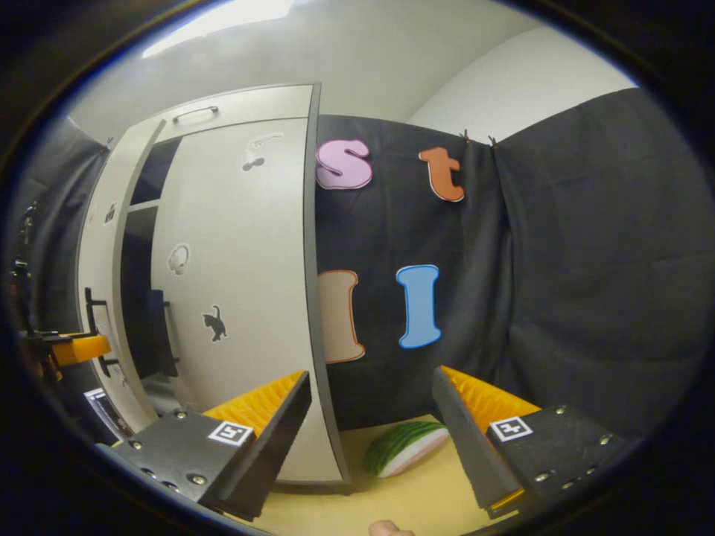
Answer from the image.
1. Which one is deeper in the image, pixel (277, 367) or pixel (488, 233)?
pixel (488, 233)
2. What's the depth to pixel (358, 120) in metres?
0.755
3. How far away does pixel (351, 205) sit from the point where this was shot in metres?
0.703
4. Which has the larger depth value, pixel (236, 112) or pixel (372, 418)?
pixel (372, 418)
5. how far is it pixel (358, 120) to pixel (372, 418)
[metres]
1.217
6. Give me the range from the camera to pixel (487, 377). [metres]
0.732
7. What is the direct line distance between pixel (277, 367) and pixel (488, 233) in metres?
0.805
